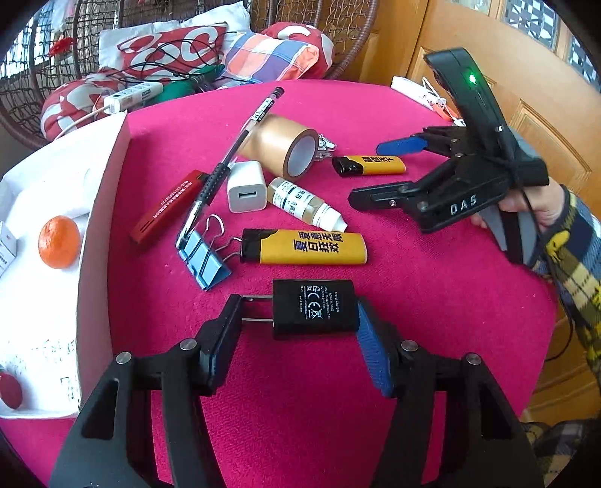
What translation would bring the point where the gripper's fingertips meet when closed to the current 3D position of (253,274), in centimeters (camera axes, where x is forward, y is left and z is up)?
(0.7, 2.6, 1.7)

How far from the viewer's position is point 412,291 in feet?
0.472

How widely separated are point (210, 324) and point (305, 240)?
0.077 meters

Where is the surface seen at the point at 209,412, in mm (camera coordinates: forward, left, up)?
(88, 44, -84)

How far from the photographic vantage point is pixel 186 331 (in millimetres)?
111

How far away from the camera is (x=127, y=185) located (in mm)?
169

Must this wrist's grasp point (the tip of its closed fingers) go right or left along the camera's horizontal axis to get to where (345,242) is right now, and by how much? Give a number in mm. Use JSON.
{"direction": "right", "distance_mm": 31}

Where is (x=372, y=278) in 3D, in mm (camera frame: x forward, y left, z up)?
(146, -50, -22)

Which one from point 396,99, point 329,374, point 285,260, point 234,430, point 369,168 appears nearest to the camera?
point 234,430

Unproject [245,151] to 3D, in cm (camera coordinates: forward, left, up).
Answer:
(16.6, 4.0, 7.3)

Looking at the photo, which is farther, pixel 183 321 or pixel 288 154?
pixel 288 154

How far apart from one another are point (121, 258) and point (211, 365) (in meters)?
0.116

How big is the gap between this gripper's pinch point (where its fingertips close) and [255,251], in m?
0.040

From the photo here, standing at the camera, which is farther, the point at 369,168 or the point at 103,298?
the point at 369,168

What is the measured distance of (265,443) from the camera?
8.3 cm

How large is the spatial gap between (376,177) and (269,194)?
11.4 cm

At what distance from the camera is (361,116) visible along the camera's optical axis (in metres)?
0.308

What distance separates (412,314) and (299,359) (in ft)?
0.260

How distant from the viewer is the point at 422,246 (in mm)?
169

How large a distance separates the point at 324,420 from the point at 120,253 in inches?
6.60

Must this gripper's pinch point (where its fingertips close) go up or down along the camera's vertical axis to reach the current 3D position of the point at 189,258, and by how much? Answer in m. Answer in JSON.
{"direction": "up", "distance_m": 0.027}

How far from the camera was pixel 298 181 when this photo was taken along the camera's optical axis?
0.633 ft

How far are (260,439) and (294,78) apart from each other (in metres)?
0.536

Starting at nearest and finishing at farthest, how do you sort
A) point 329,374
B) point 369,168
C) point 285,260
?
1. point 329,374
2. point 285,260
3. point 369,168

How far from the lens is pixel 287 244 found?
139mm

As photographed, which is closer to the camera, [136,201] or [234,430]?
[234,430]

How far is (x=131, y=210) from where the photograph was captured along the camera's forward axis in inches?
6.02
